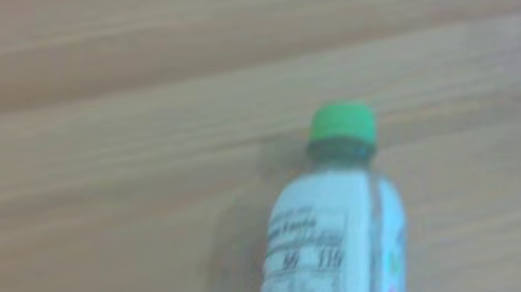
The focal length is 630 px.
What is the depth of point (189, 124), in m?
0.323
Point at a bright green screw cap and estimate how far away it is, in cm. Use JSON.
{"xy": [339, 120], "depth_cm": 27.3}
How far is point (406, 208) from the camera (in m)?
0.313
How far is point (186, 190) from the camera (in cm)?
31.1
